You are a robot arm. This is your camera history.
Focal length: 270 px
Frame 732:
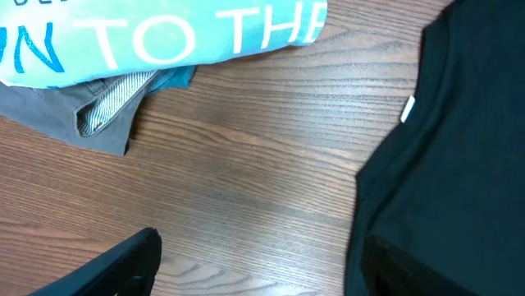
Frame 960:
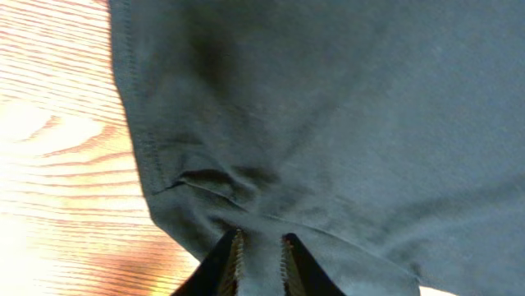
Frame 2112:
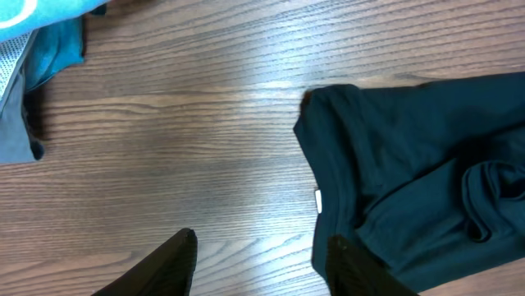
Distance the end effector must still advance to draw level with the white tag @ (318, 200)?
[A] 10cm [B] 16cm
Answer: B
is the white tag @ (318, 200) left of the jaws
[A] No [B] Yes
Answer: A
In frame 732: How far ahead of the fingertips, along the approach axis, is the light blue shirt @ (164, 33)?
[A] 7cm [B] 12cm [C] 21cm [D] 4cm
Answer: B
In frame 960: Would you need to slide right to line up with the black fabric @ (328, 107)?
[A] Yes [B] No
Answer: A
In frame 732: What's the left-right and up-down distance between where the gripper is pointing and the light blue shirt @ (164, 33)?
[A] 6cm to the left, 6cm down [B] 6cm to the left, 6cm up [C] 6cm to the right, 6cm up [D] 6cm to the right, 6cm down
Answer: B
